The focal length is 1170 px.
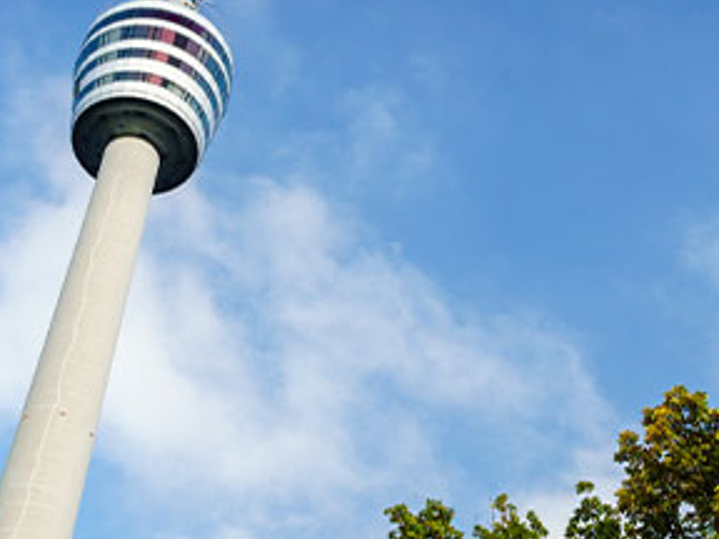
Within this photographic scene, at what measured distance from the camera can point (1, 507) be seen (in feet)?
166

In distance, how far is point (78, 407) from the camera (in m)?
53.7

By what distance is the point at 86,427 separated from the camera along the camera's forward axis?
5388cm

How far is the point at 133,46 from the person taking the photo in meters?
65.0

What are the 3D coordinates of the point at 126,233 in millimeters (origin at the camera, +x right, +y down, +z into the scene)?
(-11533, -1841, 59599)

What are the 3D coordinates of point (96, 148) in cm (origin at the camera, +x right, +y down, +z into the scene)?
(-1454, -677, 6652)

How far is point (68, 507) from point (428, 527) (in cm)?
2592

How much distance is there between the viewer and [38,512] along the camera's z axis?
50.3m

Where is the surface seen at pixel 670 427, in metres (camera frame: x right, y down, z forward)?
(7.58, 3.87, 28.20)

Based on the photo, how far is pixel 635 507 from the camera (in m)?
29.0

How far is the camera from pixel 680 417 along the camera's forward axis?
28.4m

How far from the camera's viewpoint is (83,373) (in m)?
54.7

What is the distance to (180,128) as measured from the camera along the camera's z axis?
65.0 meters

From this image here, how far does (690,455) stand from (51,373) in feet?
113

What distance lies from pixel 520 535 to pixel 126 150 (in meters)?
39.2
